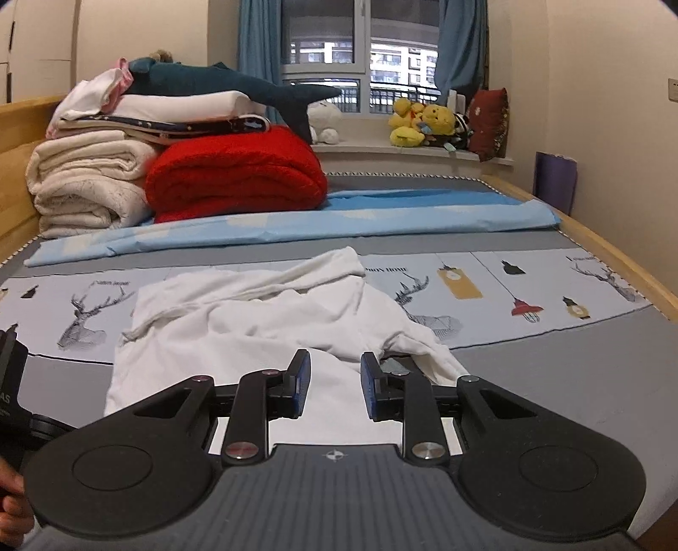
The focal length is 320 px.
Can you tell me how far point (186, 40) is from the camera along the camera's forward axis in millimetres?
1000

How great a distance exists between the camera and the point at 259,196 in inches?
35.97

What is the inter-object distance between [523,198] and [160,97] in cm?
141.7

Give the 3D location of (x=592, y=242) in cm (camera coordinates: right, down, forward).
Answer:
(79.0, -12.8, 73.5)

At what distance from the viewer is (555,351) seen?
418 mm

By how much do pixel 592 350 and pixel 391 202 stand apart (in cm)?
79.8

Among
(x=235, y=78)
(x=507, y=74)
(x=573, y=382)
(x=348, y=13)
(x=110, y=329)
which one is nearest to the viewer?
(x=573, y=382)

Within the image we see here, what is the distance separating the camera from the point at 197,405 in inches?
2.88

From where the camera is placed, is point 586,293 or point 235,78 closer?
point 586,293

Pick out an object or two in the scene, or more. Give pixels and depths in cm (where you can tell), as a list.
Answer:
- blue sheet [296,224]: 82.7 cm
- wooden bed rail [615,258]
- plush shark [229,84]: 89.7 cm

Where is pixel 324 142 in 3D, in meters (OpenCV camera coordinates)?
(-0.051, -0.646, 1.356)

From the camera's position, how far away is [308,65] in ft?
5.984

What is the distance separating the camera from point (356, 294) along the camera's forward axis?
572 millimetres

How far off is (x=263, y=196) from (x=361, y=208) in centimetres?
30.9

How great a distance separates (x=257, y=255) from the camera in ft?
2.364

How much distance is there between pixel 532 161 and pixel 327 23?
5.460 ft

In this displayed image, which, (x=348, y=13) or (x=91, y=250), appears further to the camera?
(x=348, y=13)

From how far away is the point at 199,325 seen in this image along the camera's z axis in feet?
1.482
